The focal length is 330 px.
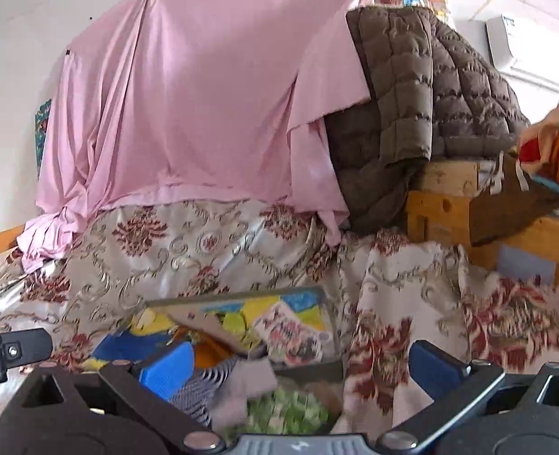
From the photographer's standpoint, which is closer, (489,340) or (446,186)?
(489,340)

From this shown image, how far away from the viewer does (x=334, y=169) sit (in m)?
0.874

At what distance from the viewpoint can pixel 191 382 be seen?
25.5cm

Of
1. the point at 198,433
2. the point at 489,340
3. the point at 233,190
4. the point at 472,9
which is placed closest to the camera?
the point at 198,433

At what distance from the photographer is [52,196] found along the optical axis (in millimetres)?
1078

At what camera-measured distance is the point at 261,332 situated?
401mm

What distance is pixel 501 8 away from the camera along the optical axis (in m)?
1.191

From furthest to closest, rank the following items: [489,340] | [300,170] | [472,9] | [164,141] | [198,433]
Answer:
[472,9] → [164,141] → [300,170] → [489,340] → [198,433]

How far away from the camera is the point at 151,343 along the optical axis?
51.4 cm

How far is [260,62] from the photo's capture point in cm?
111.1

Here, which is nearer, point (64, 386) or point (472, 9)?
point (64, 386)

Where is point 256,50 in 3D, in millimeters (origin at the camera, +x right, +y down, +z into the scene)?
(-92, -645, 1109)

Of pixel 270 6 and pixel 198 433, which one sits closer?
pixel 198 433

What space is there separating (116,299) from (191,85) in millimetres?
803

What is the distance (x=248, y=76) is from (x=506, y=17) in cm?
120.5

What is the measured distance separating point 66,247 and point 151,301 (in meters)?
0.421

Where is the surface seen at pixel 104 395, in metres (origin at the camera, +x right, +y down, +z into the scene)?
(-0.048, 0.044, 0.074)

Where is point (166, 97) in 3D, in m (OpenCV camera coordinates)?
(-0.399, -0.461, 1.077)

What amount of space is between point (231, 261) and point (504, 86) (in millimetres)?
889

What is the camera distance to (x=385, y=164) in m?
0.714

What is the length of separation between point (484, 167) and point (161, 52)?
111.7cm

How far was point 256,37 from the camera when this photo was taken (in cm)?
110.9

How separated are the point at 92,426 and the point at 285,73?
121.7cm
